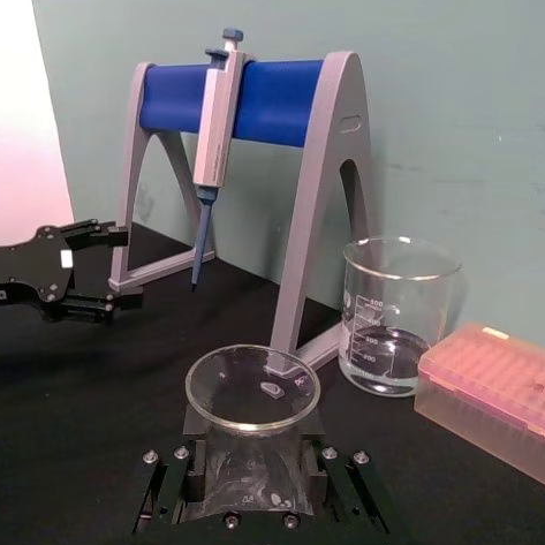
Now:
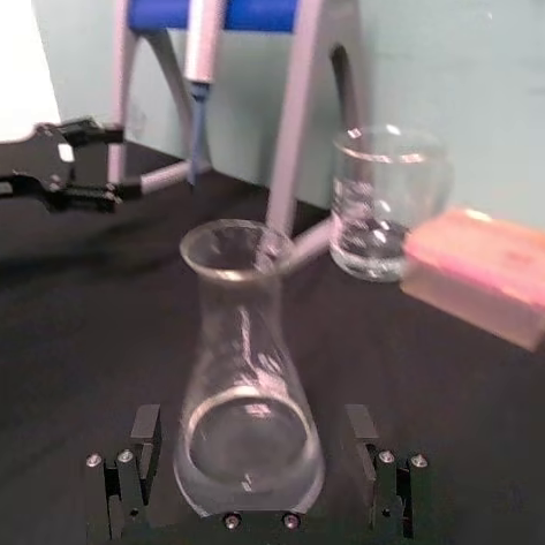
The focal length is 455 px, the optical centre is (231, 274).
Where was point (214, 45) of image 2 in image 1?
[223, 152]
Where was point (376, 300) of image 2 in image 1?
[388, 422]
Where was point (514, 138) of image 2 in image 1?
[529, 257]
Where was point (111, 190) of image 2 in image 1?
[110, 301]
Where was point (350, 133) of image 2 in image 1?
[360, 242]
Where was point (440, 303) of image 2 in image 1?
[458, 430]
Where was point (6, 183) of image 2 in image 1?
[1, 291]
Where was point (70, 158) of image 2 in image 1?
[70, 264]
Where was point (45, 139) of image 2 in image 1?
[46, 243]
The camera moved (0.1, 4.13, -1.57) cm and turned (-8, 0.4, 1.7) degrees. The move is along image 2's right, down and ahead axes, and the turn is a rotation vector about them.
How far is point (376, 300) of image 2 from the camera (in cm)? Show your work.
Same point in image 1: (388, 422)
Lens distortion: small
Corrected for the turn = (388, 422) rotated by (8, -0.4, -1.7) degrees = (382, 350)
Shift in y = 350 - 300 = 50 px
Pixels from centre = 350 - 274 = 76 px
Depth = (focal length * move down - pixels from centre * move ahead) / shift = (455 * 4.13 - 76 * (-1.57)) / 50 = (1879.15 - (-119.32)) / 50 = 1998.47 / 50 = 40.0 cm
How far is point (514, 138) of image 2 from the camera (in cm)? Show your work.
Same point in image 1: (529, 257)
Lens distortion: small
Corrected for the turn = (529, 257) rotated by (8, -0.4, -1.7) degrees = (528, 184)
Shift in y = 184 - 138 = 46 px
Pixels from centre = 184 - 274 = -90 px
Depth = (focal length * move down - pixels from centre * move ahead) / shift = (455 * 4.13 - (-90) * (-1.57)) / 46 = (1879.15 - 141.3) / 46 = 1737.85 / 46 = 37.8 cm
